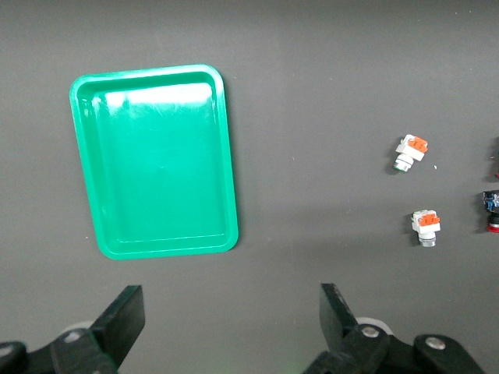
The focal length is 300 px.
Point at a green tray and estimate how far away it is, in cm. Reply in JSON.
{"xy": [151, 125], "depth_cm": 54.6}
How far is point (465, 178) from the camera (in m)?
0.56
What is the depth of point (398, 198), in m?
0.57
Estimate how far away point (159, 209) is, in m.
0.57
